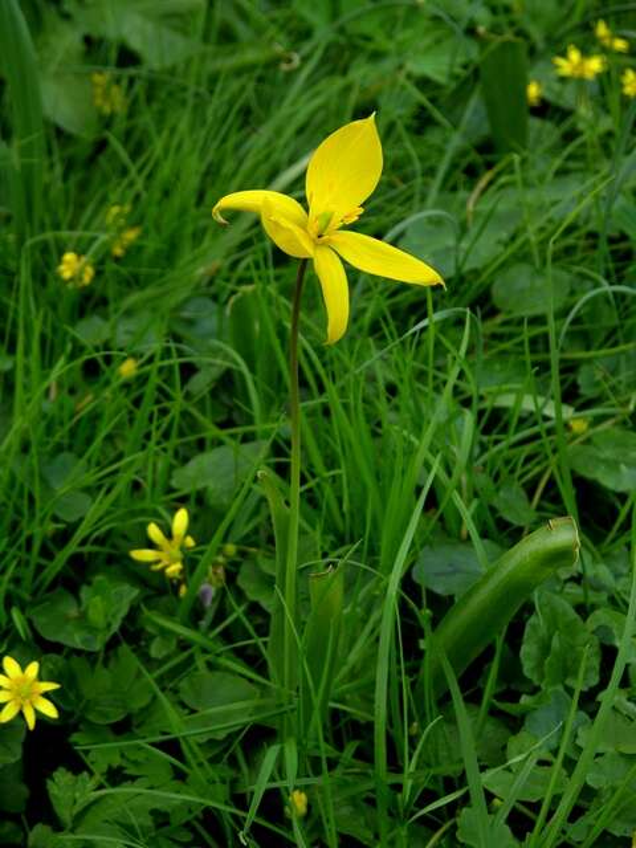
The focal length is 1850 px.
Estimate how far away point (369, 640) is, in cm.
90.3
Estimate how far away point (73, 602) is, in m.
0.97
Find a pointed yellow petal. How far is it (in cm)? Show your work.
Location: (383, 259)
Edge pixels: (329, 237), (443, 282)
Span in the image = √((443 − 329)² + (282 − 237)²) = 123 px
Real span ≈ 5.0 cm
Distance from the camera = focal length × real span / span in the image = 1850 × 5.0 / 123 = 75.2 cm
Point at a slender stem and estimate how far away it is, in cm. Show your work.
Location: (292, 494)
Edge pixels: (292, 689), (304, 260)
Span in the image = √((304 − 292)² + (689 − 260)²) = 429 px
Real span ≈ 20.2 cm
Distance from the camera = focal length × real span / span in the image = 1850 × 20.2 / 429 = 87.1 cm
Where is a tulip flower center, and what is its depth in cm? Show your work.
Location: (330, 224)
Edge pixels: (309, 231), (363, 211)
Span in the image = √((363 − 309)² + (231 − 211)²) = 58 px
Real span ≈ 2.4 cm
Distance from the camera = focal length × real span / span in the image = 1850 × 2.4 / 58 = 76.6 cm
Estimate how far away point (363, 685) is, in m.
0.90
